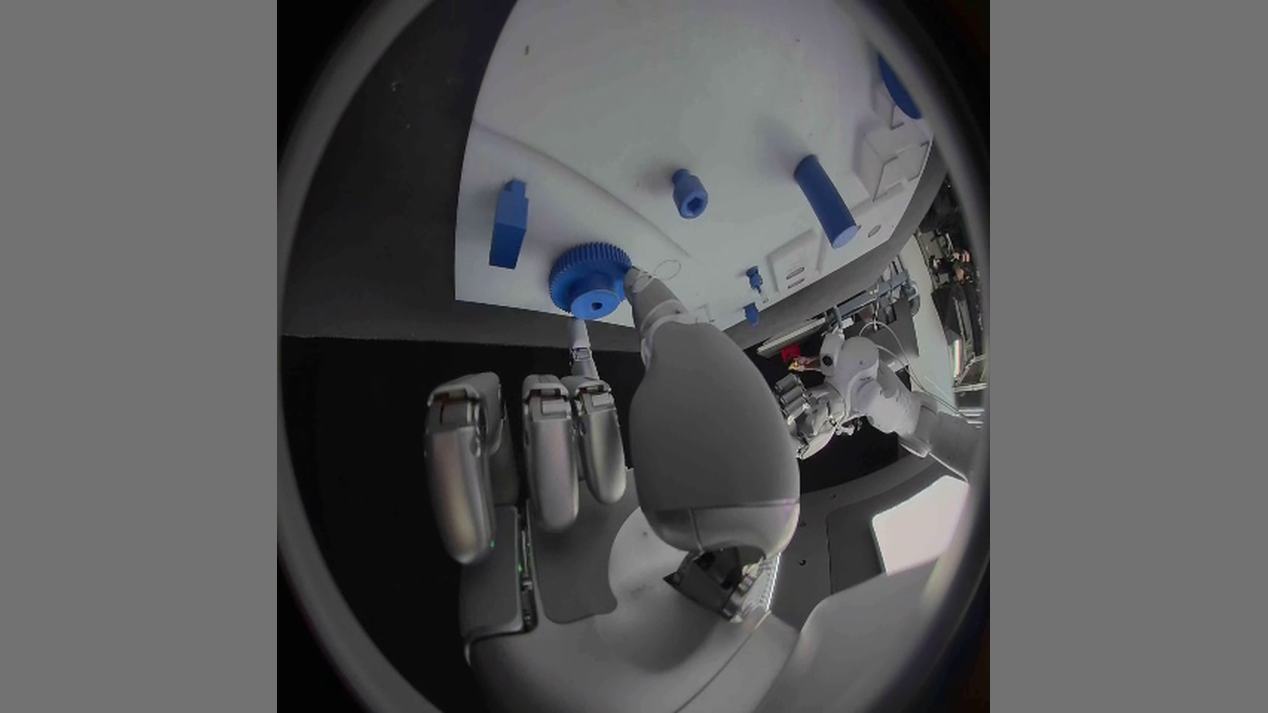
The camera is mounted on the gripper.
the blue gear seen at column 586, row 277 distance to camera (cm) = 11.9
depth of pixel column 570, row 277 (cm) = 11.5
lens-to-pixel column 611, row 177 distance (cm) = 6.6
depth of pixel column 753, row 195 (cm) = 8.1
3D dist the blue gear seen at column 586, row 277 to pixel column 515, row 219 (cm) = 6.0
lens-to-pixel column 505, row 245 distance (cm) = 6.5
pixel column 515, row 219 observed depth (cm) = 6.0
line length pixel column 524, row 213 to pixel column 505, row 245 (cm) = 1.3
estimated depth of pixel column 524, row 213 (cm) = 6.3
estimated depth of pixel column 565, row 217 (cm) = 9.1
